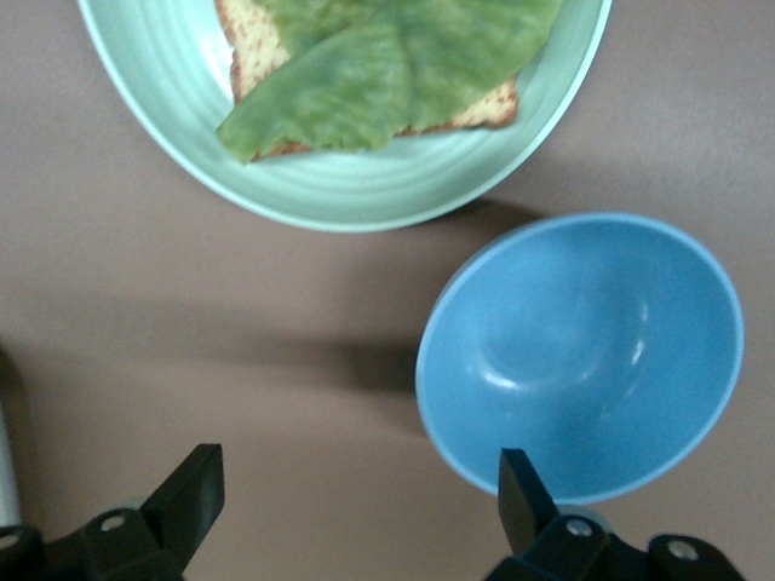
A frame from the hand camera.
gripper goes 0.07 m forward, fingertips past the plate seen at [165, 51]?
Yes.
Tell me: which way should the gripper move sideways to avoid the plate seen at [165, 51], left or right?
right
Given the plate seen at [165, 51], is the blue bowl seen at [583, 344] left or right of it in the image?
right
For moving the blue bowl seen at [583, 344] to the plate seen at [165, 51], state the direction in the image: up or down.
up
